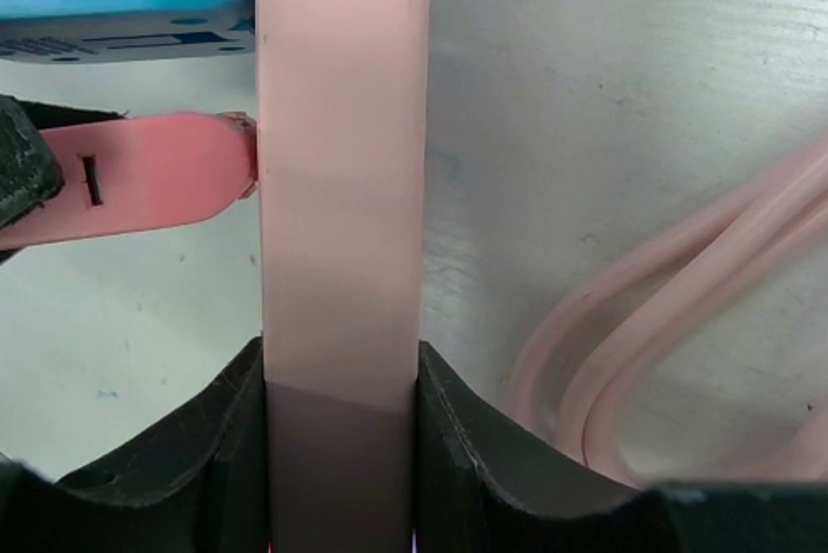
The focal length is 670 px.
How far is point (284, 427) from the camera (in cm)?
11.5
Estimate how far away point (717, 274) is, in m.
0.154
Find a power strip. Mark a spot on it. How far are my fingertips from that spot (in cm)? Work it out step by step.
Where the fingertips would meet: pixel (343, 356), depth ≈ 14.9 cm
Power strip: pixel (343, 115), depth ≈ 10.4 cm
Forward = object depth - fingertip depth = 10.4 - 14.9 = -4.5 cm
Right of the fingertips ≈ 0.0 cm
Down from the fingertips ≈ -4.3 cm
Straight-line distance = √(forward² + right² + down²) = √((-4.5)² + 0.0² + (-4.3)²) = 6.2 cm
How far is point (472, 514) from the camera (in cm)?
7.7
